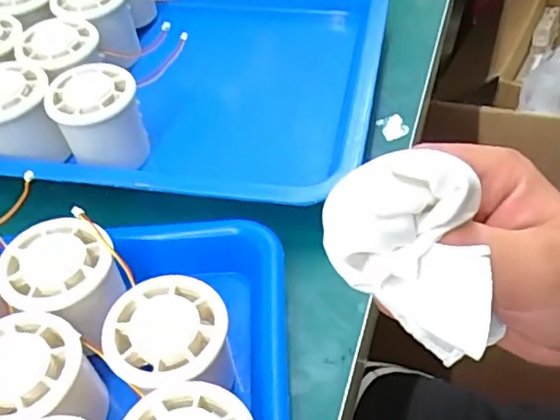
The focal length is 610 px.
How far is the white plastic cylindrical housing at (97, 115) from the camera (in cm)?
39.6
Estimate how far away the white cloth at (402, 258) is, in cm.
20.4
